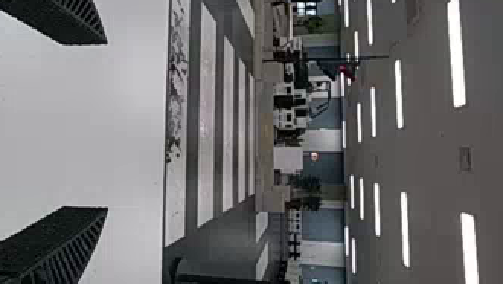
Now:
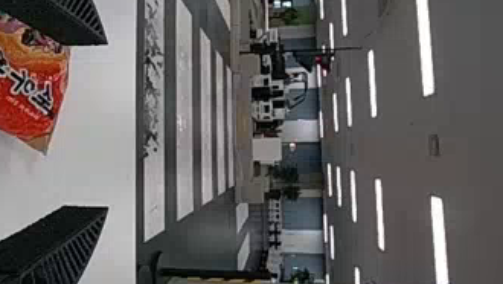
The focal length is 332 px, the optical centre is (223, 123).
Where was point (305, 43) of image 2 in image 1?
[329, 51]
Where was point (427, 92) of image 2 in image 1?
[458, 103]
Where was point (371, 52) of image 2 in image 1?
[398, 61]
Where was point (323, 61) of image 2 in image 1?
[348, 70]
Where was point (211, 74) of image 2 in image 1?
[233, 81]
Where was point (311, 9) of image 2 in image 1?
[336, 18]
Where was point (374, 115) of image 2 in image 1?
[400, 126]
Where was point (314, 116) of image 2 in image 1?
[337, 126]
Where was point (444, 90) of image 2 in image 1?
[476, 102]
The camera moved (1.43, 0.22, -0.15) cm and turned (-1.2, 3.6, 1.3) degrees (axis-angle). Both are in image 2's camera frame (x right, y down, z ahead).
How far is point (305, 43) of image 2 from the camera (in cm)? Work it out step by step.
Same point in image 1: (329, 51)
Lens distortion: small
Corrected for the turn = (329, 51) rotated by (1.2, -3.6, -1.3) degrees = (305, 43)
Parallax in x = 305 - 305 = 0 px, too small to triangulate
Depth by eye: about 1347.3 cm
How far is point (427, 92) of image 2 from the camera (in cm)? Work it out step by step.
Same point in image 1: (458, 103)
Lens distortion: small
Corrected for the turn = (458, 103) rotated by (1.2, -3.6, -1.3) degrees = (428, 92)
Parallax in x = 428 - 427 = 1 px, too small to triangulate
Depth by eye: about 377.3 cm
